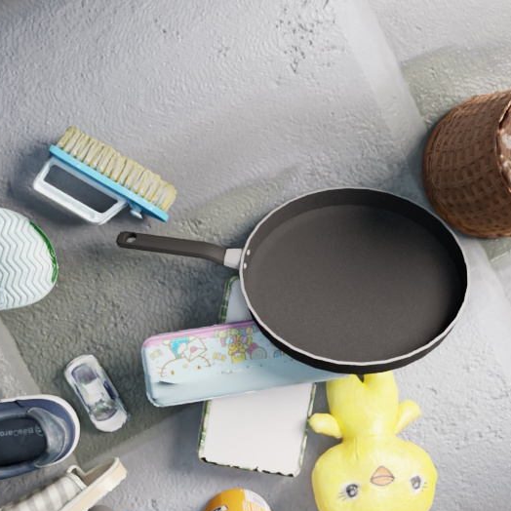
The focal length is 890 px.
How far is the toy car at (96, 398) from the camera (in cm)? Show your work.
Edges: (74, 358), (118, 429)
True span ≈ 8.9 cm
Span in the image = √((118 - 74)² + (429 - 358)²) = 84 px
Depth = focal length × true span / span in the image = 890 × 8.9 / 84 = 94.3 cm
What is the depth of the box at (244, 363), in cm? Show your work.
Edges: (154, 405), (345, 374)
True span ≈ 19.6 cm
Span in the image = √((345 - 154)² + (405 - 374)²) = 193 px
Depth = focal length × true span / span in the image = 890 × 19.6 / 193 = 90.4 cm
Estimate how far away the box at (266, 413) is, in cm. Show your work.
Edges: (235, 276), (202, 461)
True span ≈ 20.0 cm
Span in the image = √((235 - 202)² + (461 - 276)²) = 188 px
Depth = focal length × true span / span in the image = 890 × 20.0 / 188 = 94.7 cm
